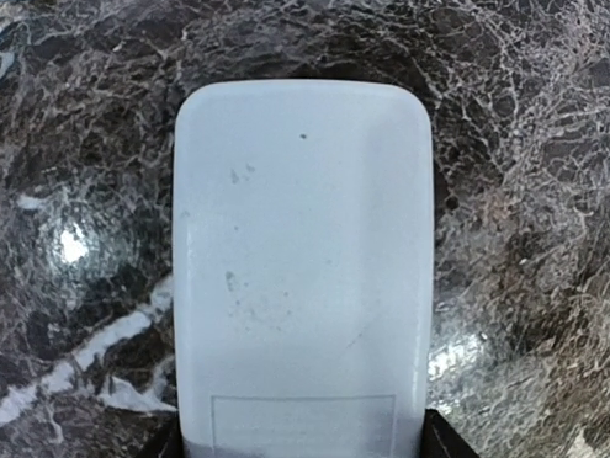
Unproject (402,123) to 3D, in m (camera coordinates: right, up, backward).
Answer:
(0.020, 0.021, -0.083)

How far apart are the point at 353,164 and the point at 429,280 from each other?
28mm

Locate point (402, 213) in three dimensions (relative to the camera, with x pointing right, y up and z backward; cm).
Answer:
(1.9, 0.3, -8.3)

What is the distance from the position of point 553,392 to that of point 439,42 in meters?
0.109

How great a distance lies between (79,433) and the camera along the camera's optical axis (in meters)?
0.094

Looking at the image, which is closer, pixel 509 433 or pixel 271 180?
pixel 271 180

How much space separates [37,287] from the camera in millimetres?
92

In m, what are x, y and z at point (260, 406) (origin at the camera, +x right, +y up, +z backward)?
(-0.009, -0.036, -0.080)

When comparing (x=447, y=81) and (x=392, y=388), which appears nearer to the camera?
(x=392, y=388)

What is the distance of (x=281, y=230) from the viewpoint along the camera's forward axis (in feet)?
0.263

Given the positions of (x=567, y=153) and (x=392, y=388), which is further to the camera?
(x=567, y=153)

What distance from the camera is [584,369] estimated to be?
0.111m

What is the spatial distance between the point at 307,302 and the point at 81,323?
0.058m

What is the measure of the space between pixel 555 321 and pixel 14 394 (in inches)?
6.13

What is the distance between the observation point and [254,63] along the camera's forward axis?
3.85 inches

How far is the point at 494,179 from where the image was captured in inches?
4.16

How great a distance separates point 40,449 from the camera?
0.092 meters

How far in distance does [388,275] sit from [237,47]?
65mm

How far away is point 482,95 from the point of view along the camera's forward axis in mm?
105

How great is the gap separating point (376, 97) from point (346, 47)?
0.026 m

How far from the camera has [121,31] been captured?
0.307ft
